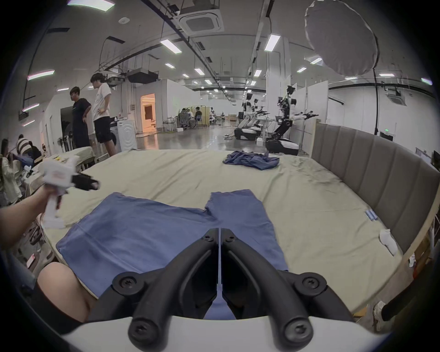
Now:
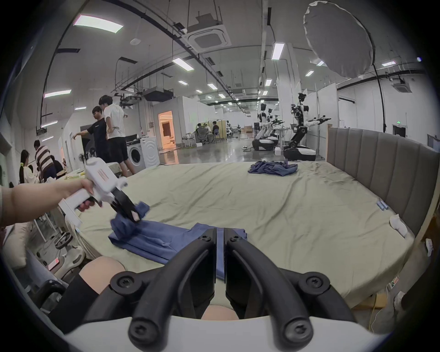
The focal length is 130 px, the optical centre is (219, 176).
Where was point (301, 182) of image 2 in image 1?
[282, 179]
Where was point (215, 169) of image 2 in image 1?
[187, 157]
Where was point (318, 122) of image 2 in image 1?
[305, 117]
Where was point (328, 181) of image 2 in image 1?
[312, 180]
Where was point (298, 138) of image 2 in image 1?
[282, 131]
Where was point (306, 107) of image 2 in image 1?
[293, 100]
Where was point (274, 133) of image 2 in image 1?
[258, 123]
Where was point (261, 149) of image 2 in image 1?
[243, 139]
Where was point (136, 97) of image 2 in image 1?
[120, 78]
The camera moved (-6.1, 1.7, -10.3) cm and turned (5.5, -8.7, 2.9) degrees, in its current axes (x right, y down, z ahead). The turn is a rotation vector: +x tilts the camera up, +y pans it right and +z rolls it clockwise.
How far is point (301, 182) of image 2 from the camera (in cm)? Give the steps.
In image 1: (282, 179)
Lens distortion: too large to triangulate
Depth by eye ≈ 67.7 cm
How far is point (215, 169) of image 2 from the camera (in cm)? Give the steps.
In image 1: (187, 157)
Lens distortion: small
With the camera's turn undone = (187, 157) rotated by (-5.5, 8.7, -2.9) degrees = (207, 171)
Shift in x = 207 - 215 = -8 px, too small to triangulate
Depth by eye ≈ 105.4 cm
